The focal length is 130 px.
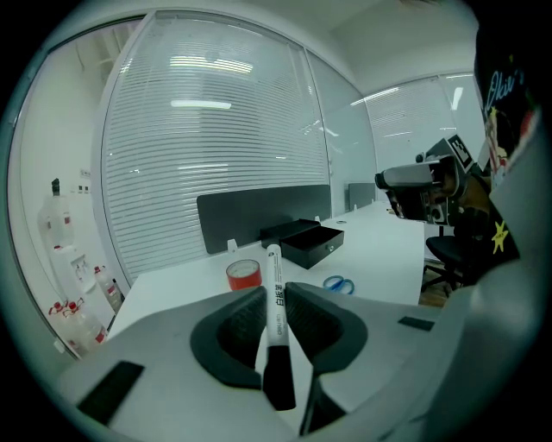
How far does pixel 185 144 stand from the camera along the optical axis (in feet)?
1.329

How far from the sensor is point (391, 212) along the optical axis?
2.770 ft

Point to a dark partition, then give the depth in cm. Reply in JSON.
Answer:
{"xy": [260, 211], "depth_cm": 57.3}

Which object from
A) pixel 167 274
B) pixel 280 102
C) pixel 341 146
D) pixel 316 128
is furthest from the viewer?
pixel 341 146

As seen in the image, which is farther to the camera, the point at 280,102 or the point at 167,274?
the point at 280,102

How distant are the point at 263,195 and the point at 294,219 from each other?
0.740ft

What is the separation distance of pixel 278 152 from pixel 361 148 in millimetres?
1175

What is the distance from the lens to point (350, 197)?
3.328ft

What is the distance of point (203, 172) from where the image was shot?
456 millimetres

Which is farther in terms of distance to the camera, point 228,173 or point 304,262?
point 228,173

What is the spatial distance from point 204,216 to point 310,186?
0.579 meters

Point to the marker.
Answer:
(274, 293)

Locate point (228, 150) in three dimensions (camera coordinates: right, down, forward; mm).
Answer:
(-193, -288, 502)

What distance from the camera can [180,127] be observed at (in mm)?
381

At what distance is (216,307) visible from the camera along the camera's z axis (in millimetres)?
58

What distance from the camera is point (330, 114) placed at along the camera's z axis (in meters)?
0.848

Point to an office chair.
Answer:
(449, 250)

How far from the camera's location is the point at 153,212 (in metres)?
0.371

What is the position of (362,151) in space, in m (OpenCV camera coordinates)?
(0.981, -0.744, 1.194)

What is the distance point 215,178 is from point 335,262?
1.754 ft
